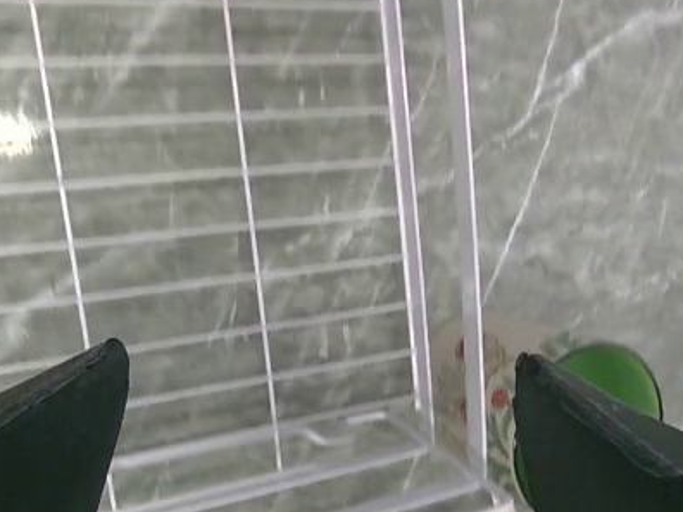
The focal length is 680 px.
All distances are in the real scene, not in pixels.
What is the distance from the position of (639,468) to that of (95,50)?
1.090 ft

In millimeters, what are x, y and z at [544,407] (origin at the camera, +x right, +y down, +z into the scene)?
(38, 29, 126)

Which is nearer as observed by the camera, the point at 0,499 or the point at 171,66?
the point at 0,499

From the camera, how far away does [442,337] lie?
1.417 feet

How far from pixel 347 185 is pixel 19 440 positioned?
12.39 inches

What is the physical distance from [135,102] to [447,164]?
7.50 inches

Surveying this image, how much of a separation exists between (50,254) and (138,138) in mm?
74

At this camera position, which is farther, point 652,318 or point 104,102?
point 652,318

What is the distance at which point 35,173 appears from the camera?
1.106 feet

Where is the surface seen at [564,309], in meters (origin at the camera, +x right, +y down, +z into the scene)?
(0.158, 0.038, 0.475)

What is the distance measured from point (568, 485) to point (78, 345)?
0.976 ft

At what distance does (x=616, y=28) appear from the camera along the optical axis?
47.2 centimetres

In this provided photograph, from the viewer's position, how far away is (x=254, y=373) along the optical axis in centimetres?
39.0

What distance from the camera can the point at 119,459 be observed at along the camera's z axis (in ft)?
1.196

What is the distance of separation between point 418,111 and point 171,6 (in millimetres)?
154

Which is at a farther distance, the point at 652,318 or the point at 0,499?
the point at 652,318

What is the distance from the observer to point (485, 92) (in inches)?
17.11

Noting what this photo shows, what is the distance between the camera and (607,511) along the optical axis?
9.5 cm

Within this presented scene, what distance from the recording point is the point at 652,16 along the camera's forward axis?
0.484 metres

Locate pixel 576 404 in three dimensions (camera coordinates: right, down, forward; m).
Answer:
(0.039, 0.024, 0.110)

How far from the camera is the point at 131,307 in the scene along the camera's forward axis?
361mm

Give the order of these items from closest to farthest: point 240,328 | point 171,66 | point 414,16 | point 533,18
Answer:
point 171,66 < point 240,328 < point 414,16 < point 533,18

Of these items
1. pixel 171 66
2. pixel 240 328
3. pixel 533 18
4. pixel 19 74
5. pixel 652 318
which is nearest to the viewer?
pixel 19 74
